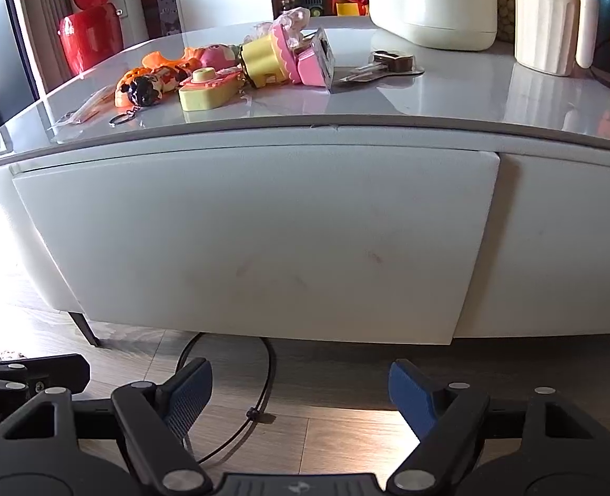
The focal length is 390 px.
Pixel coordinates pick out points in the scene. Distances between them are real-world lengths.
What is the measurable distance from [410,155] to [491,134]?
0.201ft

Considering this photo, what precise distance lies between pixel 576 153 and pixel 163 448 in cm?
31.3

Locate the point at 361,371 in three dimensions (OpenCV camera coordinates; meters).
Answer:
(0.085, 0.185, 0.565)

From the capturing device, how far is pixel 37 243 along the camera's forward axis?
1.255ft

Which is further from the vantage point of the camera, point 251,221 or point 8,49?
point 8,49

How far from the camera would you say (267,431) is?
512mm

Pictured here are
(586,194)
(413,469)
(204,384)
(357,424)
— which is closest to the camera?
(413,469)

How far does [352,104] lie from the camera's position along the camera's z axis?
0.27 meters

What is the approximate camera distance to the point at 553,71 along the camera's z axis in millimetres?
341

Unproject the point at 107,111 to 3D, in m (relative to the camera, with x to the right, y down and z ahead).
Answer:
(-0.194, -0.139, 0.337)

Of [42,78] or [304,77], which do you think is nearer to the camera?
[304,77]

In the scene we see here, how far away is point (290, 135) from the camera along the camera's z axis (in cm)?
27.2

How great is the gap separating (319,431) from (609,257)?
42.3 centimetres

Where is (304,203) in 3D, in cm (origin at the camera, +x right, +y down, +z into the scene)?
(-0.1, -3.6, 31.1)

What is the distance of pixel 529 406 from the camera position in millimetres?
74

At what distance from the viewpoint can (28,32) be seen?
3.365 feet

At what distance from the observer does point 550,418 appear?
71 millimetres

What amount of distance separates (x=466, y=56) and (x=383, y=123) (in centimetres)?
24.4

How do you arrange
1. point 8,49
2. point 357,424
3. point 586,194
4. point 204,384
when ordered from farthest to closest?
point 8,49 → point 357,424 → point 586,194 → point 204,384

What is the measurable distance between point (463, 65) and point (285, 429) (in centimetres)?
51.6

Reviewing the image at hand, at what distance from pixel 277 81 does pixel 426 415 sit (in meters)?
0.30

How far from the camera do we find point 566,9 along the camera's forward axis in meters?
0.28

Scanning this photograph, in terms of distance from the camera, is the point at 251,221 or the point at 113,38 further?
the point at 113,38
